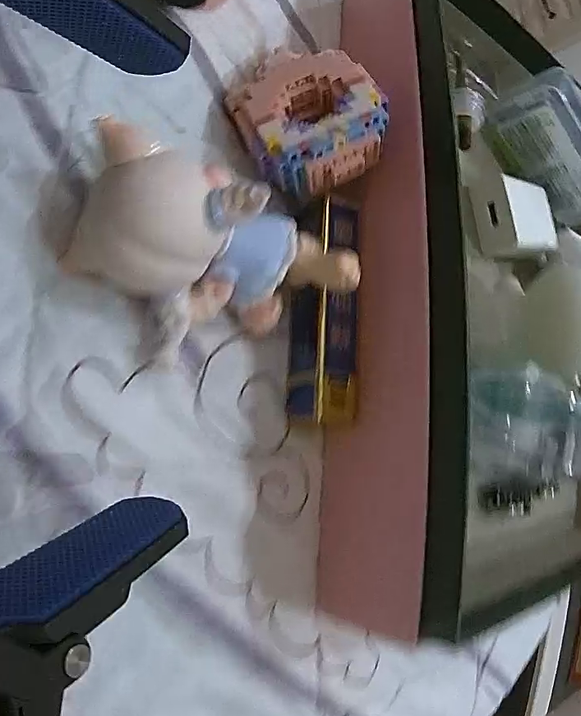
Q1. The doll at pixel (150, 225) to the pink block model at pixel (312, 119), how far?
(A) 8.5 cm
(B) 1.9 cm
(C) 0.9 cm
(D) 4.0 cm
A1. (A)

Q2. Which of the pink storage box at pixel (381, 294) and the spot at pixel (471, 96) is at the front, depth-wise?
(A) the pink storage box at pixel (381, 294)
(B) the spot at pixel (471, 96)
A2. (A)

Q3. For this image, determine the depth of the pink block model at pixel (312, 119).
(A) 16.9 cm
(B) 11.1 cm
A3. (A)

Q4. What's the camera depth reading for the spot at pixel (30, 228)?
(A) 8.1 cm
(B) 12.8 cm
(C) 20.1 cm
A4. (B)

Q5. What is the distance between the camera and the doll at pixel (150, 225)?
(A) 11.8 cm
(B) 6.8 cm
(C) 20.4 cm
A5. (A)

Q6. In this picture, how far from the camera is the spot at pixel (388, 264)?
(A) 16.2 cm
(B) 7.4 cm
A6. (A)

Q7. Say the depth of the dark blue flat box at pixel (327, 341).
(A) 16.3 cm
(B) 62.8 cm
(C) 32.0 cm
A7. (A)

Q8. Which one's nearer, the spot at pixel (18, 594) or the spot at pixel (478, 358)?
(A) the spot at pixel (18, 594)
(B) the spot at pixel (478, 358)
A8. (A)

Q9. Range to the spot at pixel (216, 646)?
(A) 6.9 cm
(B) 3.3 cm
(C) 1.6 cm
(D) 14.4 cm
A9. (D)

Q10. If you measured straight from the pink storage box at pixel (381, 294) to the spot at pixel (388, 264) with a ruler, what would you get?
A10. 1.0 cm

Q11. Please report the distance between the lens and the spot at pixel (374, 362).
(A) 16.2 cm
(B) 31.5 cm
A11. (A)

